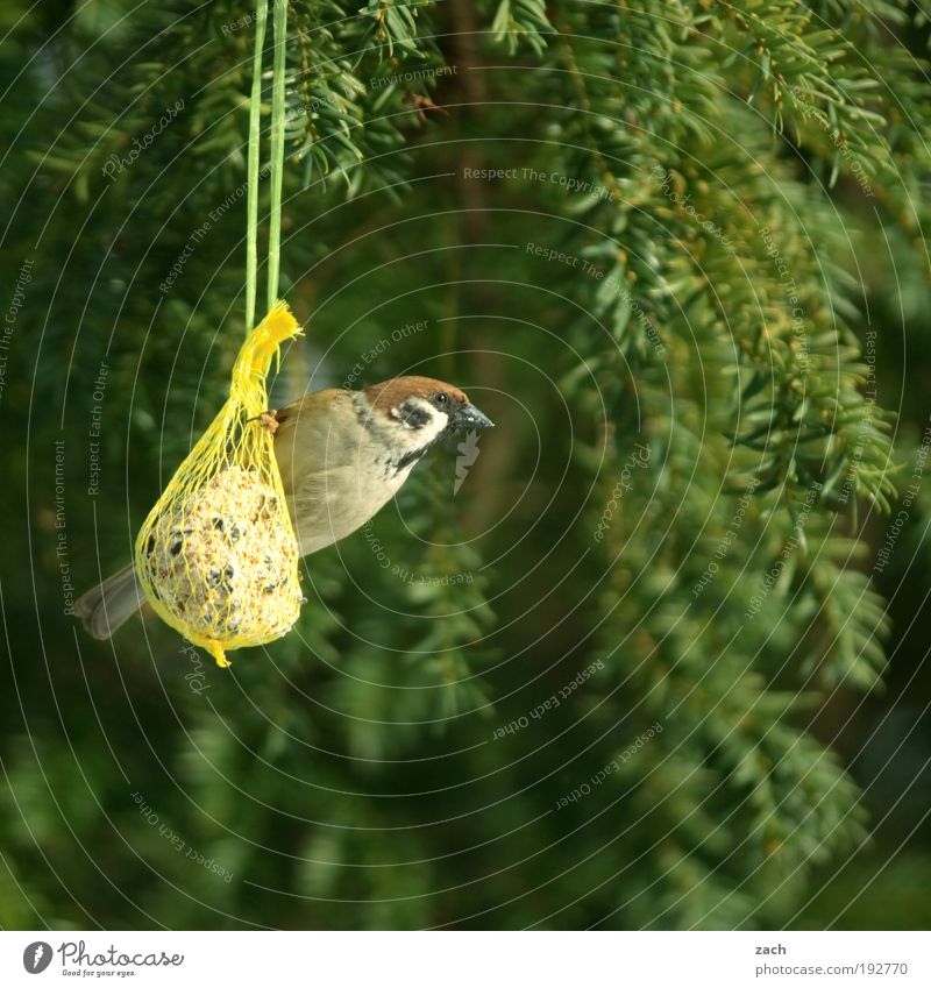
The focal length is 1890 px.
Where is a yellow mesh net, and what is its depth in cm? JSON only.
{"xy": [226, 521], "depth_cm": 56.3}
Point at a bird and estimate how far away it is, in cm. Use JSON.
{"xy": [329, 470], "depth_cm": 62.4}
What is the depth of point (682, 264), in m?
0.554
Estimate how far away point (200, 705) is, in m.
0.671
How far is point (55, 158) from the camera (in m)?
0.584
